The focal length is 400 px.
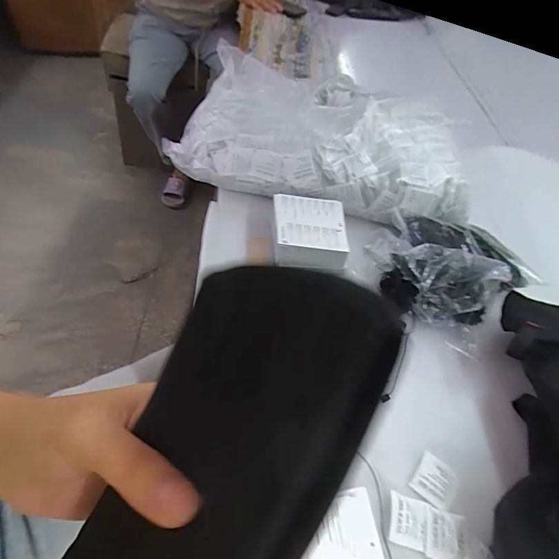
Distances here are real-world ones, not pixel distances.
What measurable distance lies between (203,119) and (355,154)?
9.62 inches

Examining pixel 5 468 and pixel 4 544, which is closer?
pixel 5 468

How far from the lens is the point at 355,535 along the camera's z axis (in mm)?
336

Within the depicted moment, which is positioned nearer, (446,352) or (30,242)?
(446,352)

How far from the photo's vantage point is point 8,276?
139.2 cm

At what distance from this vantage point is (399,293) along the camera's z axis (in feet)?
1.58

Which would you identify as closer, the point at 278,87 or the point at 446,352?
the point at 446,352

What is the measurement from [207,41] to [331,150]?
1353 mm

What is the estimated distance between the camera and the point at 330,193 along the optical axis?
578mm

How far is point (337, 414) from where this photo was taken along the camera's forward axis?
120 mm

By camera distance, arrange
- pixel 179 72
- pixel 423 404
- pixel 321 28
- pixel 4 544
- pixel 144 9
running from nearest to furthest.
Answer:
pixel 4 544
pixel 423 404
pixel 321 28
pixel 144 9
pixel 179 72

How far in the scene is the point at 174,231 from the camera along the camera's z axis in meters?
1.68

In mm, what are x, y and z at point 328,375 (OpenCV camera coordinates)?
(15, 30, 127)

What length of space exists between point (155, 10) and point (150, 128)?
437mm

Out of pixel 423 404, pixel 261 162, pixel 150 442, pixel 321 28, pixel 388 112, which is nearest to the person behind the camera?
pixel 150 442

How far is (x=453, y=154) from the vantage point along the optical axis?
0.60m

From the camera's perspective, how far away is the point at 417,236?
1.775 ft

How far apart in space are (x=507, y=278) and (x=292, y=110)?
0.37m

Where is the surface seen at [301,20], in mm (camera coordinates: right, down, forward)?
(64, -758, 1180)

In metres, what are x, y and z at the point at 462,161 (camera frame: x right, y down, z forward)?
(0.272, -0.175, 0.600)

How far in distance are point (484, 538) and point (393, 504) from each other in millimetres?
87

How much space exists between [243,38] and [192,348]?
132.9 cm

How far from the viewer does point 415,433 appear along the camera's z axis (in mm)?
406
